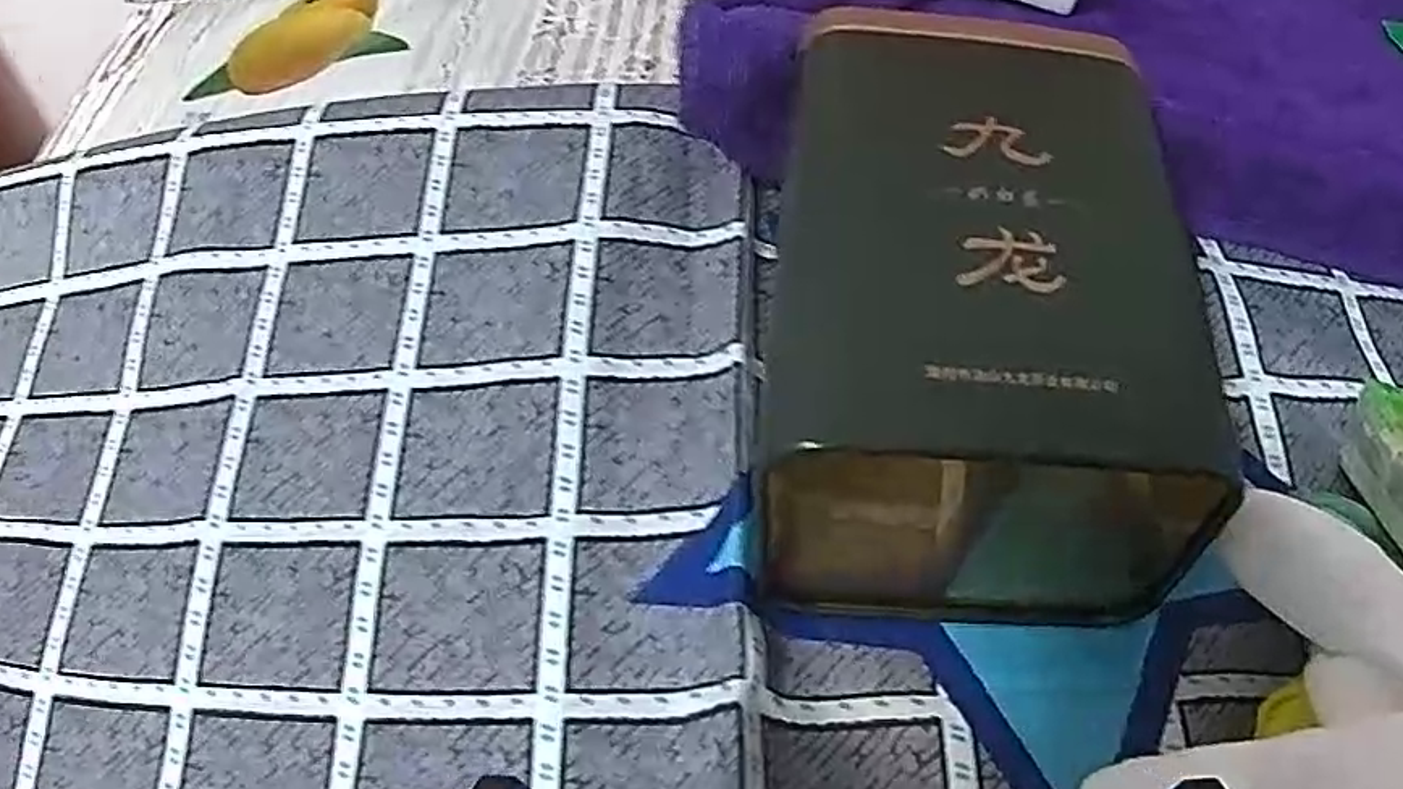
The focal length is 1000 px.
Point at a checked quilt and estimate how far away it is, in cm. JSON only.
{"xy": [222, 463], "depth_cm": 20.4}
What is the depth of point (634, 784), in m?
0.18
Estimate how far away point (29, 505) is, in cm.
19.3
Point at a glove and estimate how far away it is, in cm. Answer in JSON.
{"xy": [1402, 705], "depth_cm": 14.7}
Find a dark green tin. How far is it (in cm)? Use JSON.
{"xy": [998, 317], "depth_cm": 16.0}
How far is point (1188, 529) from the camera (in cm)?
16.6
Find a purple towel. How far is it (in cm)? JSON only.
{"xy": [1272, 59], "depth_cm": 30.8}
